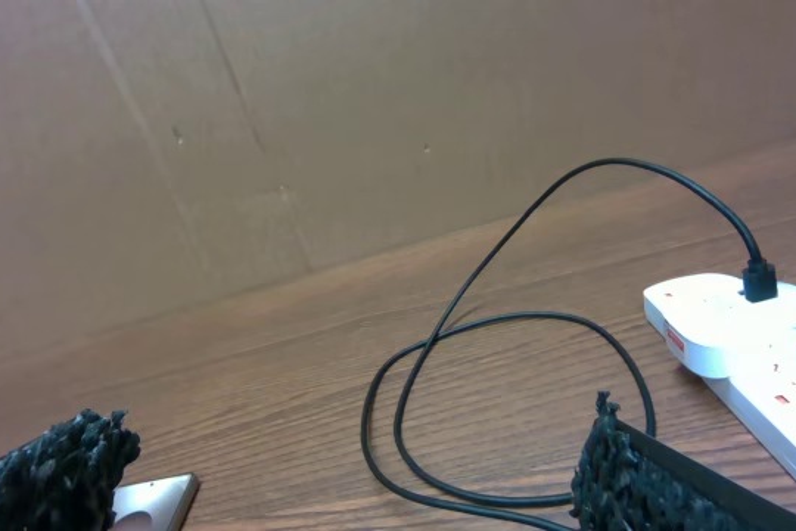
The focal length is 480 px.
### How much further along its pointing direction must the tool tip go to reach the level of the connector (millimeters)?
160

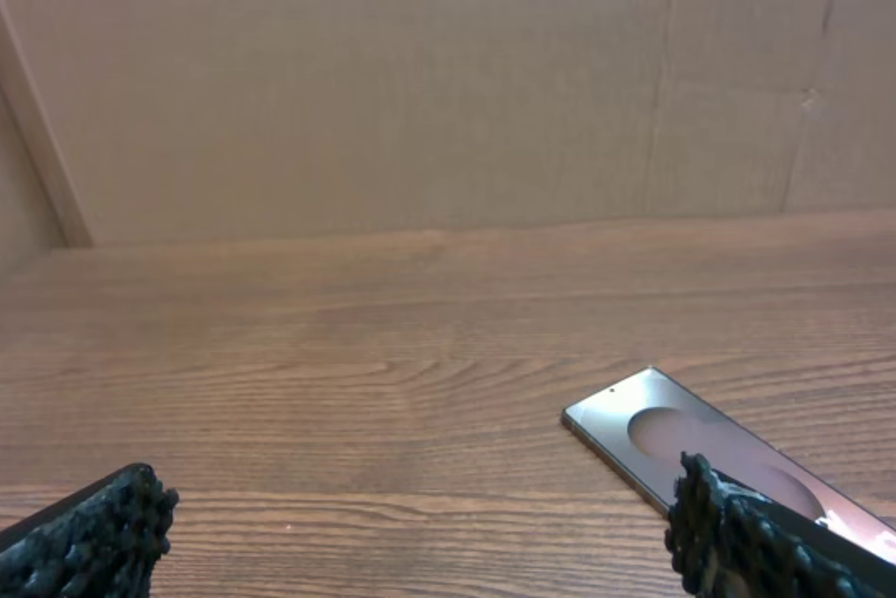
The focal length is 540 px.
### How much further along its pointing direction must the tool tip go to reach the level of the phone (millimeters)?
183

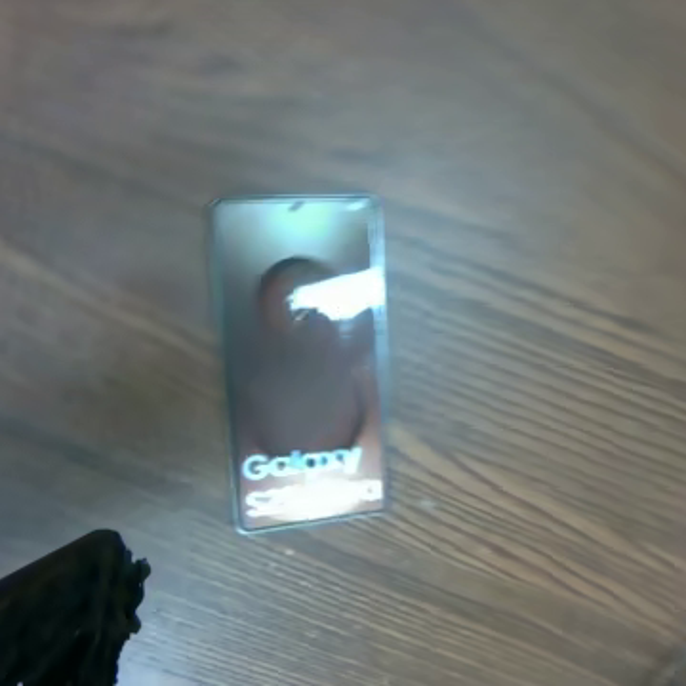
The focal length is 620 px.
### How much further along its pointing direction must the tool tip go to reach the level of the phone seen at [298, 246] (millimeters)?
217

